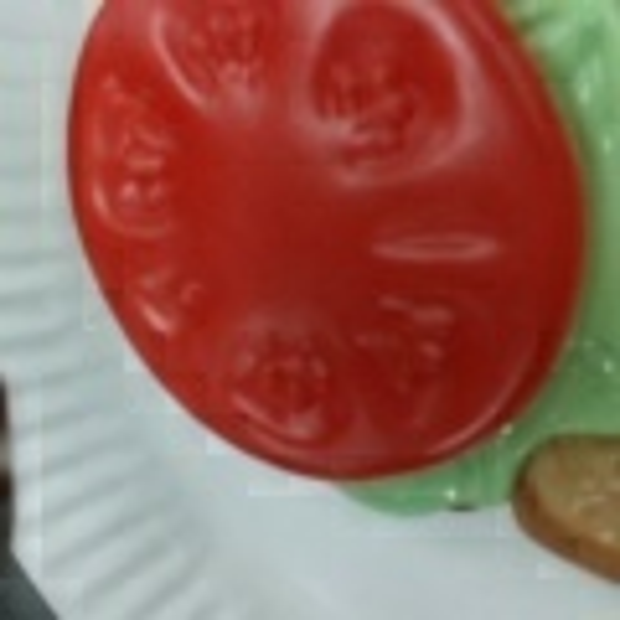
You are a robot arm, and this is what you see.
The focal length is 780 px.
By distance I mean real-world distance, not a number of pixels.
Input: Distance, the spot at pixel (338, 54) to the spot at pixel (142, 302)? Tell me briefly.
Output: Straight line: 1.7 in.
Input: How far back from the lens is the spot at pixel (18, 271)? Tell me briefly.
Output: 5.5 in from the camera.
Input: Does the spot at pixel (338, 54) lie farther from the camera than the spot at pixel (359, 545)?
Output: Nope
